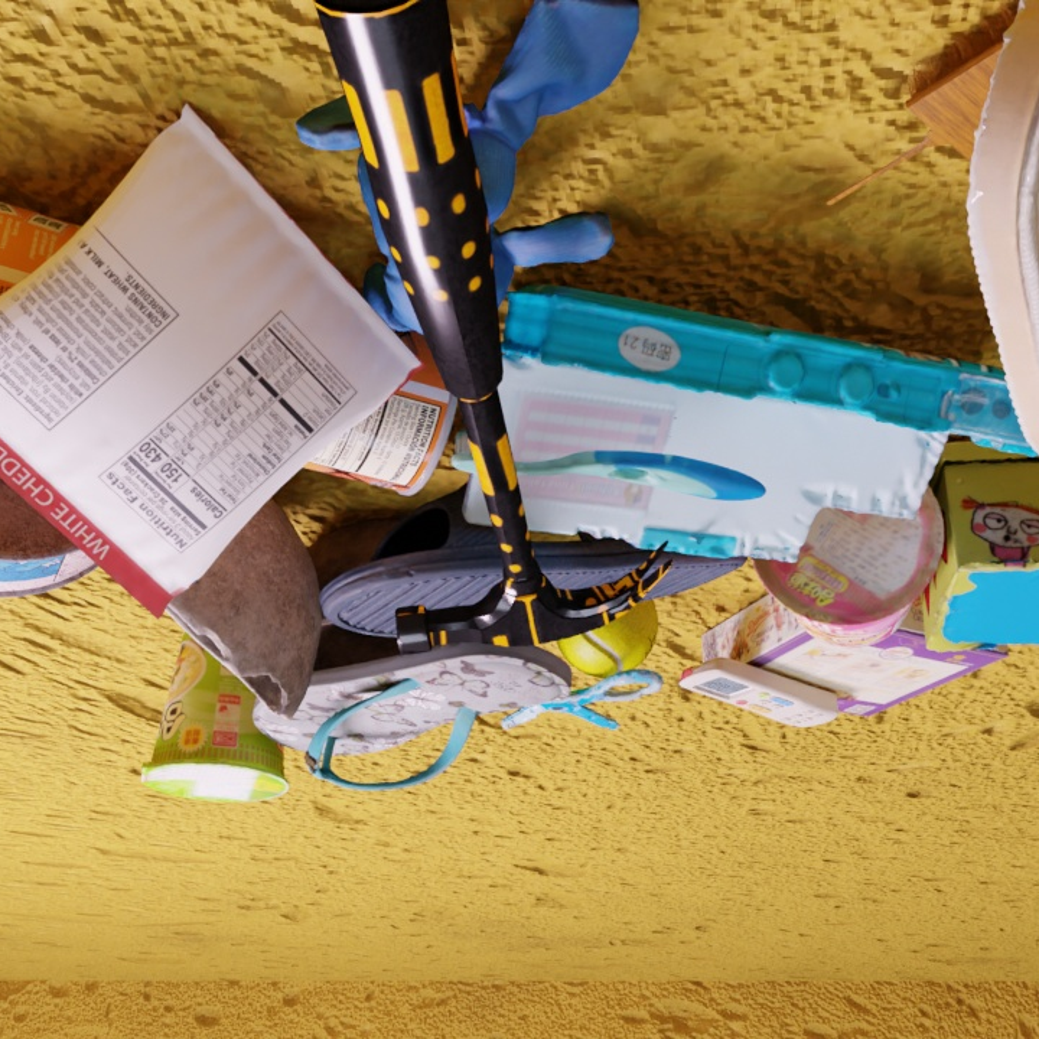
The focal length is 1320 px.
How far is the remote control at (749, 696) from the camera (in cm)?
88.2
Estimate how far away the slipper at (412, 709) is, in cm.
78.8
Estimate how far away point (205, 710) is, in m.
0.871
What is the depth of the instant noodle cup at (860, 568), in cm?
72.0
